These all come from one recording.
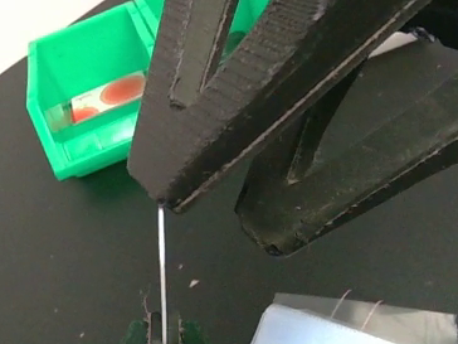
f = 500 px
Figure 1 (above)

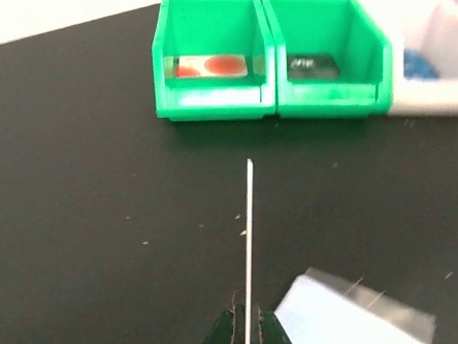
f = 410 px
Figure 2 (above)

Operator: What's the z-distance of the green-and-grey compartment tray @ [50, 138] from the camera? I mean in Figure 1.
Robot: 0.393 meters.
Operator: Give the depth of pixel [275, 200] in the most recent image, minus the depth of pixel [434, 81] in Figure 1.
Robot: -0.068 meters.
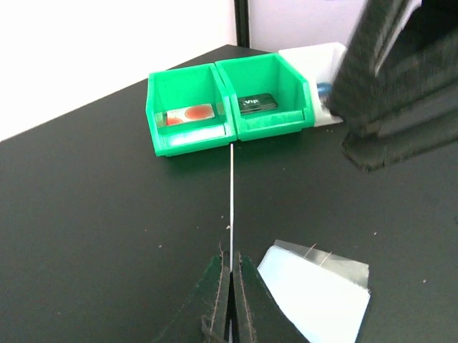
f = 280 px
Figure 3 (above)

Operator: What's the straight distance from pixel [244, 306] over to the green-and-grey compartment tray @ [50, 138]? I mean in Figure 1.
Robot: 0.211 meters.
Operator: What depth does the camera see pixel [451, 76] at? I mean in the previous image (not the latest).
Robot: 0.486 meters.
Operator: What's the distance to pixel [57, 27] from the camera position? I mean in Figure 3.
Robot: 0.522 meters.
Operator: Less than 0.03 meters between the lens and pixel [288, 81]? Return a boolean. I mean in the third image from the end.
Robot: False
